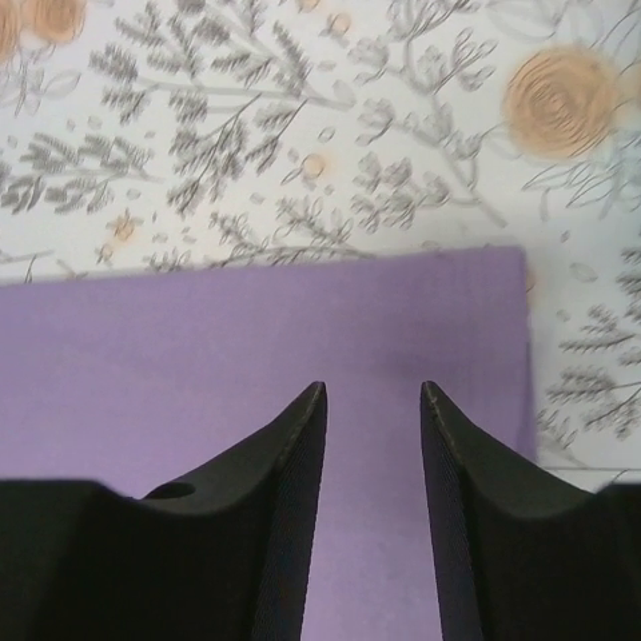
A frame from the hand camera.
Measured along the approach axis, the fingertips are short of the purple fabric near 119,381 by 5.9 centimetres.
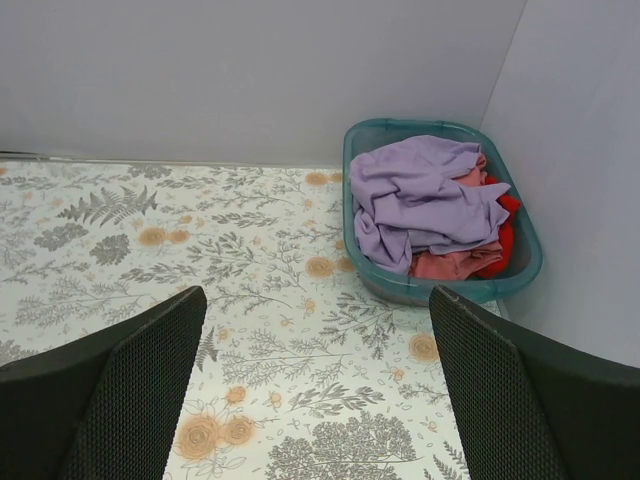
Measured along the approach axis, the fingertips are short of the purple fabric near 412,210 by 27.7 centimetres.
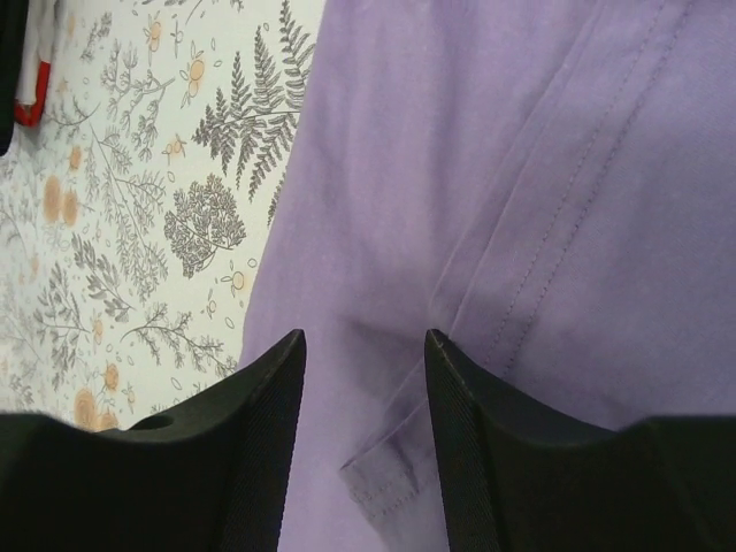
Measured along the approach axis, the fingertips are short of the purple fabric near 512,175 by 3.2 centimetres.
